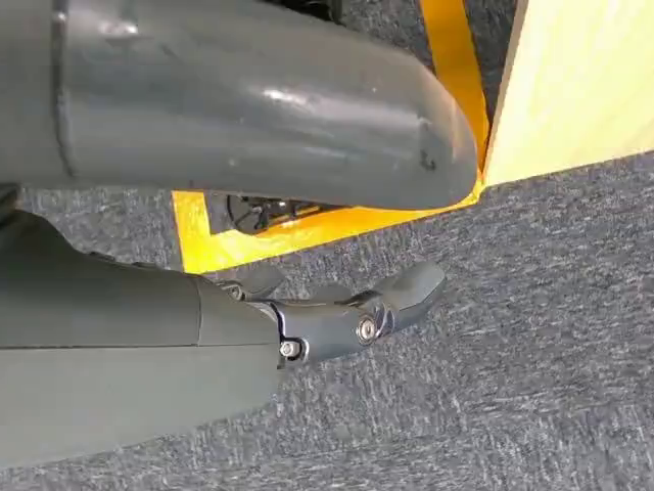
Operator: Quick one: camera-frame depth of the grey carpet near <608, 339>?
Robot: 57.2cm
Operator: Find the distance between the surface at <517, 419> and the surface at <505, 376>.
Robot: 5.7cm
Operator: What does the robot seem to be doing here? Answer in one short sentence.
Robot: The robot seems to be holding its hand over a carpeted floor near an area marked with yellow tape, with nothing clearly in its grasp.
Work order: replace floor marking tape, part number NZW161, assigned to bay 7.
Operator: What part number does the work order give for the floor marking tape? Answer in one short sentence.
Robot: The part number for the floor marking tape is NZW161.
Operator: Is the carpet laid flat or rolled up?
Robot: Laid flat
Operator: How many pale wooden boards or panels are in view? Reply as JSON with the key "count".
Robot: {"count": 1}
